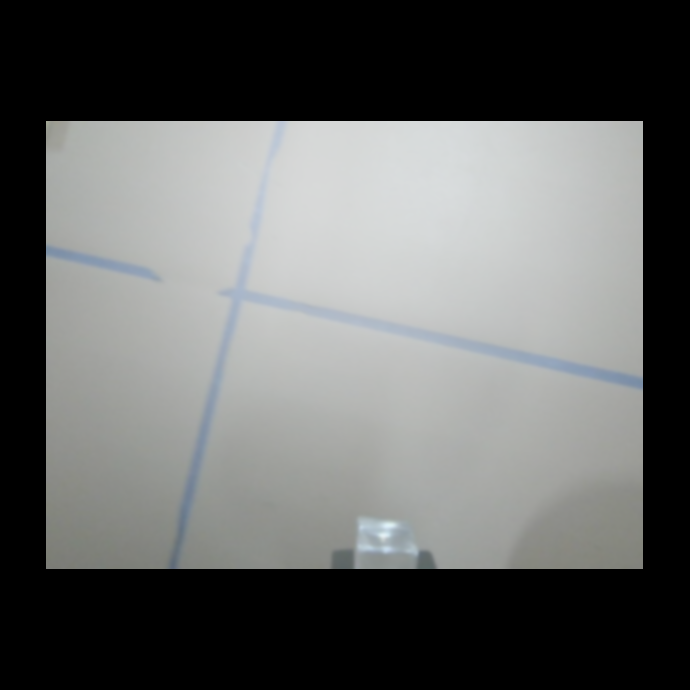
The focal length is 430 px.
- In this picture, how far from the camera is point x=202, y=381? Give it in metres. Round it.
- 0.39 m
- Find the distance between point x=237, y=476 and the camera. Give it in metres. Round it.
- 0.38 m
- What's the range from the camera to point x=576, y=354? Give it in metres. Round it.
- 0.37 m
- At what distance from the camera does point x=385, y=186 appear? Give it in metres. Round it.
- 0.39 m
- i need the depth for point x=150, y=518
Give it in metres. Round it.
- 0.38 m
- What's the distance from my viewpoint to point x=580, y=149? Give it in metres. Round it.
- 0.38 m
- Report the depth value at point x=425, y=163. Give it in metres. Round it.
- 0.39 m
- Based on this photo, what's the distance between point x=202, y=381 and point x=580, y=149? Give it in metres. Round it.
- 0.40 m
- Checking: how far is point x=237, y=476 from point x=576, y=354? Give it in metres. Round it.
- 0.31 m
